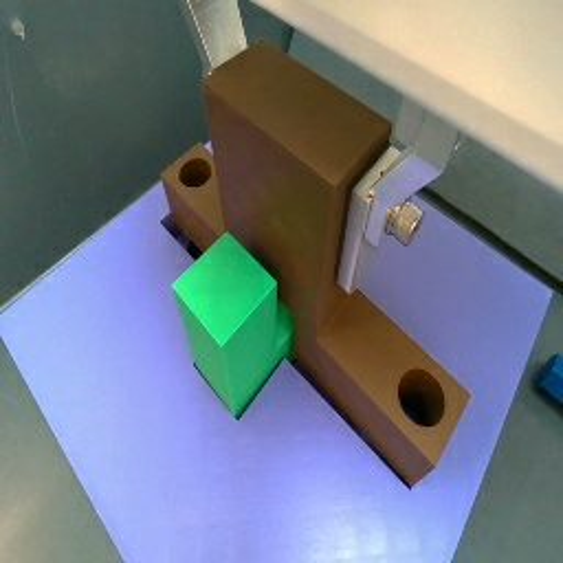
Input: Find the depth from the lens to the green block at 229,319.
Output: In this image, the depth of the green block at 229,319 is roughly 12.9 centimetres.
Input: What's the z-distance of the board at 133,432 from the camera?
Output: The camera is separated from the board at 133,432 by 16.2 centimetres.
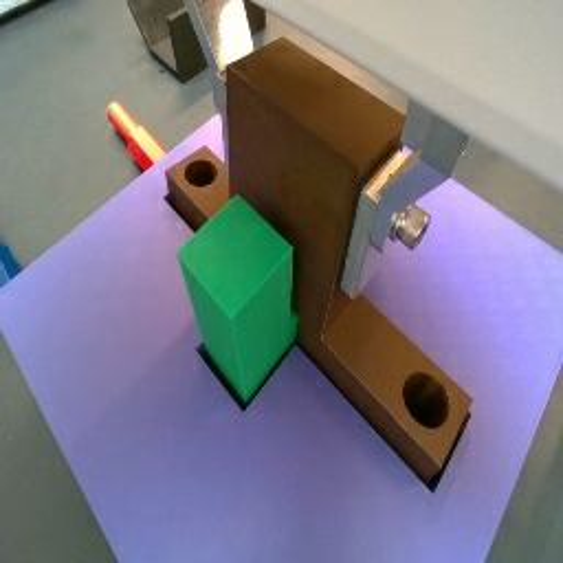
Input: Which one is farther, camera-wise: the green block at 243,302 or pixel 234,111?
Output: Of the green block at 243,302 and pixel 234,111, the more remote from the camera is pixel 234,111.
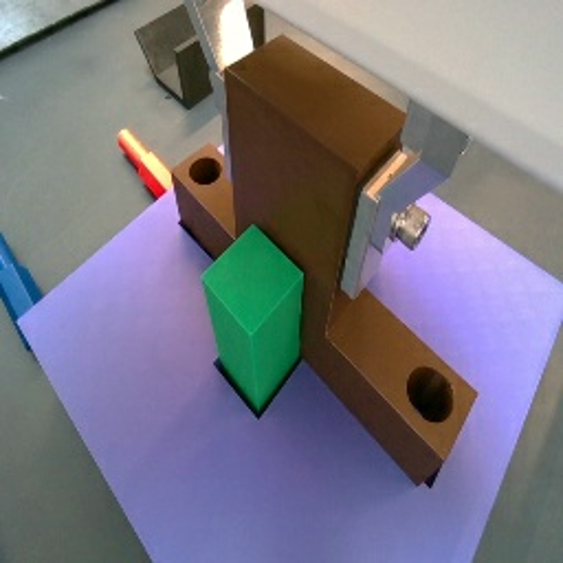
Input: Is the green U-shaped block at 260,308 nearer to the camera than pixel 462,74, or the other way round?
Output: Pixel 462,74 and the green U-shaped block at 260,308 differ in depth, and the closer of them is pixel 462,74.
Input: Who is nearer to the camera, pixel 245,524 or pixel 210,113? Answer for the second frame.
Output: Between pixel 245,524 and pixel 210,113, the lens is nearest to pixel 245,524.
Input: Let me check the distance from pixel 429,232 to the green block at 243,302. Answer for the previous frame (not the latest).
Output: The green block at 243,302 lies at a distance from pixel 429,232 of about 13.3 centimetres.
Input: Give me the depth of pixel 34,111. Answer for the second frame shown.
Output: The range from the camera to pixel 34,111 is 33.9 centimetres.
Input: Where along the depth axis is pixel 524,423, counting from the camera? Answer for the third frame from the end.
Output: Pixel 524,423 appears at a camera distance of 22.2 centimetres.
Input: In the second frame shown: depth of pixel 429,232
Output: The distance between the lens and pixel 429,232 is 19.6 centimetres.
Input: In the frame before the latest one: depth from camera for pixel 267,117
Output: The range from the camera to pixel 267,117 is 12.3 centimetres.
